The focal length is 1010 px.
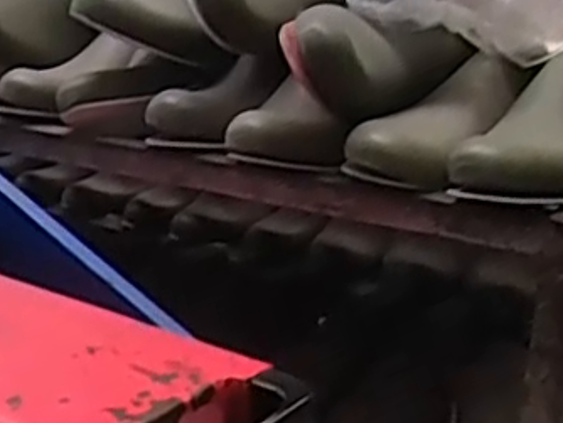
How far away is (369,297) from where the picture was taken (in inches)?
44.33

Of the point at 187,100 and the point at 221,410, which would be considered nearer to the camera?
the point at 221,410

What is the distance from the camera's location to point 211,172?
0.814 meters

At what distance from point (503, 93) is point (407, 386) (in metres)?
0.267

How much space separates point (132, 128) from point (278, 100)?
4.88 inches

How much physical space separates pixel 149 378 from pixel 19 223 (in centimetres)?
33.1

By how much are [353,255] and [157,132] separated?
1.291ft

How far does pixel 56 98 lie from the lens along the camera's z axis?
0.864m

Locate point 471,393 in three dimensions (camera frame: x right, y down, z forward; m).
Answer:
(0.156, 0.150, 0.843)

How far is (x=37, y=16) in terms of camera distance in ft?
3.013

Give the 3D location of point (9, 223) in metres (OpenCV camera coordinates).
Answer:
(-0.235, 0.010, 0.861)

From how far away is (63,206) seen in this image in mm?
1329

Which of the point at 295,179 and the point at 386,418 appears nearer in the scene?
the point at 295,179

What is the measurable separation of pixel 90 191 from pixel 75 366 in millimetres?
780

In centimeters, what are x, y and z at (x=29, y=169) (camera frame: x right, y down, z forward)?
(-34.8, -5.8, 137.7)

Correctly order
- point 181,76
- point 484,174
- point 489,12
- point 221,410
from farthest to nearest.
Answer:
1. point 181,76
2. point 489,12
3. point 484,174
4. point 221,410

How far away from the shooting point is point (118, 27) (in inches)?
33.65

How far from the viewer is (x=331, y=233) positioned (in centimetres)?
118.1

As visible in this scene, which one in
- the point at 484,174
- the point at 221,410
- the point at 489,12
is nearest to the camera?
the point at 221,410

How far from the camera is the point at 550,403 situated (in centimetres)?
71.0

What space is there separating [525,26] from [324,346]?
34.9 centimetres

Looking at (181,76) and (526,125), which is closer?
(526,125)

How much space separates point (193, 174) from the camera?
82.6cm
